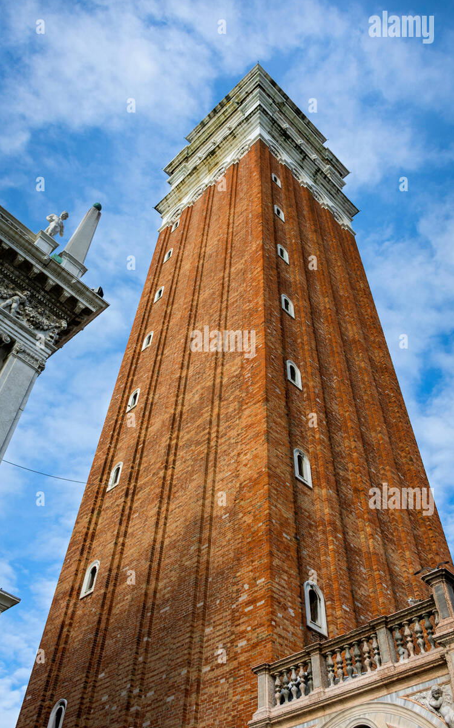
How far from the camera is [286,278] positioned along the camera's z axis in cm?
2630

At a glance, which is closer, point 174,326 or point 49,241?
point 49,241

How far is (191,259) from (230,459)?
1434 cm

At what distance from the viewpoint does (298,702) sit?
1028 cm

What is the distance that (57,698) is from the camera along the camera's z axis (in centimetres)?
1758

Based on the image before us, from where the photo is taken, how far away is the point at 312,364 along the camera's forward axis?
75.4ft

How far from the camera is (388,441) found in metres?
24.7

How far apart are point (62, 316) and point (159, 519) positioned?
7575 mm

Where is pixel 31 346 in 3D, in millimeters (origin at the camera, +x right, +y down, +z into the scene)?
(-3711, -333, 13106)

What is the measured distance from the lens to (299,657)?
10.9 metres

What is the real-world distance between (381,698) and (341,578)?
23.9 ft

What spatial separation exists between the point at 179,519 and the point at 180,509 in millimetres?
369

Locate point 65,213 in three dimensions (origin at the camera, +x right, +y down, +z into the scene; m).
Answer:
(-3.95, -3.67, 16.95)

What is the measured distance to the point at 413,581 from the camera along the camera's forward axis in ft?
64.7

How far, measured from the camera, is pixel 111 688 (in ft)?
53.5

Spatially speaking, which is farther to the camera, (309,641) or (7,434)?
(309,641)

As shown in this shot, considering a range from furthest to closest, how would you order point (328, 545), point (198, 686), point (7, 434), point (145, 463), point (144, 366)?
point (144, 366) > point (145, 463) > point (328, 545) > point (198, 686) > point (7, 434)

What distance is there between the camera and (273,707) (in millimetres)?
10800

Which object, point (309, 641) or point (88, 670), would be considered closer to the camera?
point (309, 641)

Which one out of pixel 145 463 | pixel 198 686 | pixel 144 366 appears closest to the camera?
pixel 198 686

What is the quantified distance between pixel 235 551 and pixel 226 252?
594 inches

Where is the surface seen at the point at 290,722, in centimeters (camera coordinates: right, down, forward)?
(95, 532, 1022)

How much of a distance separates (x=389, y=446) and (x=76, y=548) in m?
11.2
